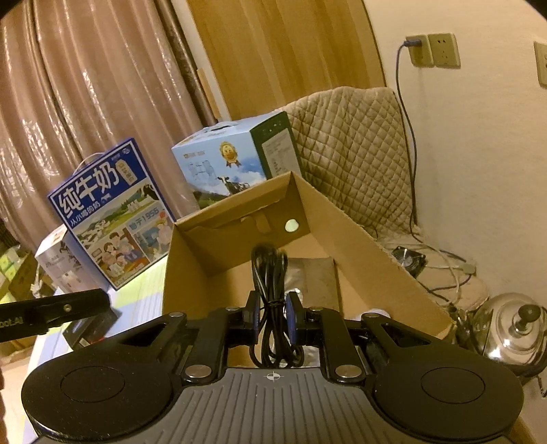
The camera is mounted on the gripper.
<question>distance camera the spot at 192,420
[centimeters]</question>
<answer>Approx. 4.0 cm</answer>
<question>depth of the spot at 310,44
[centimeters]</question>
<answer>Approx. 55.7 cm</answer>
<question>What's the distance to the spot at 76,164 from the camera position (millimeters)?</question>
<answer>Approx. 1162 mm</answer>
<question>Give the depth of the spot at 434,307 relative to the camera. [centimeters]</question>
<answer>Approx. 14.9 cm</answer>
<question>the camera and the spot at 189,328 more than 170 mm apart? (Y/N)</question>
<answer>N</answer>
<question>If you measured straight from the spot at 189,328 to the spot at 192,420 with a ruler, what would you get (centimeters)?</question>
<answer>Approx. 4.8 cm</answer>
